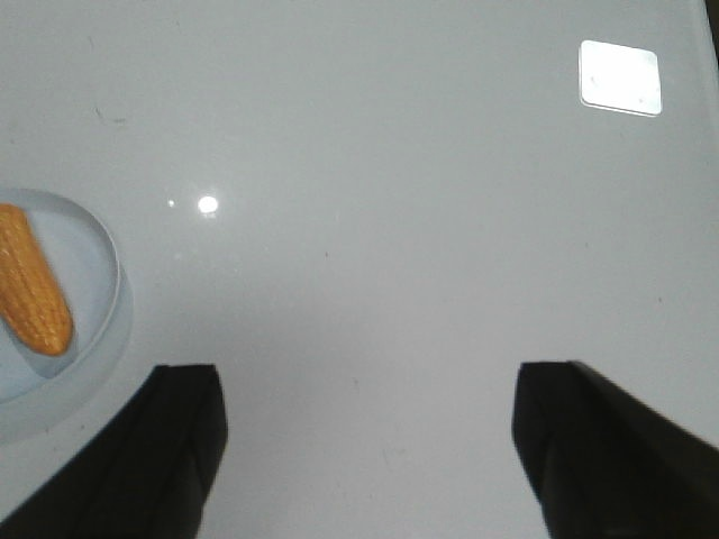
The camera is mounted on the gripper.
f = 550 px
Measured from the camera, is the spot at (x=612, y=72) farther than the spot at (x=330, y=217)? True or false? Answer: true
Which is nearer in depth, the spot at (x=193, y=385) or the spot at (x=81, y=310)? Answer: the spot at (x=193, y=385)
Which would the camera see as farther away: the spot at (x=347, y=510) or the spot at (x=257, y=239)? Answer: the spot at (x=257, y=239)
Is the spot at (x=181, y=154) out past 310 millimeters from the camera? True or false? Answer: true
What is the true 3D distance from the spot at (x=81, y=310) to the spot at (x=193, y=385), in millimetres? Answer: ~384 millimeters
